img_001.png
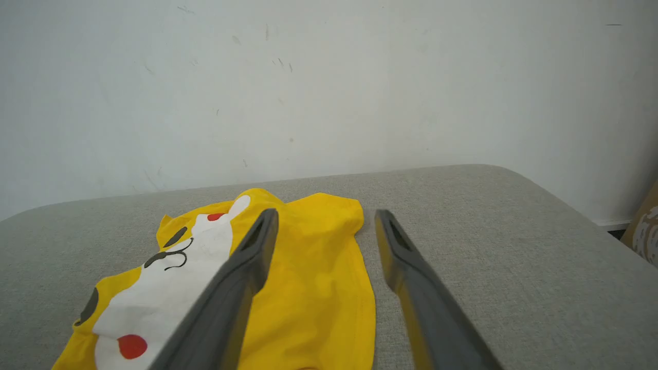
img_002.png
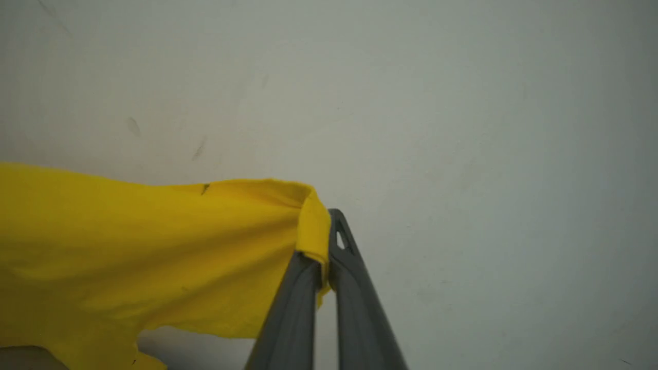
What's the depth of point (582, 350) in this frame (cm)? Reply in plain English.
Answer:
From the viewpoint of this photo, point (582, 350) is 32.2 cm away.
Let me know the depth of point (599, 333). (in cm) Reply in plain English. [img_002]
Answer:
Measured from the camera, point (599, 333) is 30.9 cm away.
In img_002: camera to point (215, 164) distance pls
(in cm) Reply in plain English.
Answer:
From the look of it, point (215, 164) is 23.2 cm from the camera.
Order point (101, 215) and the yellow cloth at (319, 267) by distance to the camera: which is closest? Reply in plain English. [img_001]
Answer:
Checking point (101, 215) against the yellow cloth at (319, 267), the one with less depth is the yellow cloth at (319, 267).
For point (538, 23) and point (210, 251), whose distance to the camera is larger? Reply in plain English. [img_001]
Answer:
In terms of distance to the camera, between point (538, 23) and point (210, 251) the larger belongs to point (538, 23).
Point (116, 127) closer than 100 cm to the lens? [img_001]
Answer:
yes
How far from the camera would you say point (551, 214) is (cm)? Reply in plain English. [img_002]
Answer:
Point (551, 214) sits 24.3 cm from the camera.
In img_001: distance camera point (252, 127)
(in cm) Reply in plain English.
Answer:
The range from the camera to point (252, 127) is 57.7 cm.
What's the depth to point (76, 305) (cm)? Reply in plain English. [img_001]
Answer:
In camera coordinates, point (76, 305) has a depth of 24.9 cm.
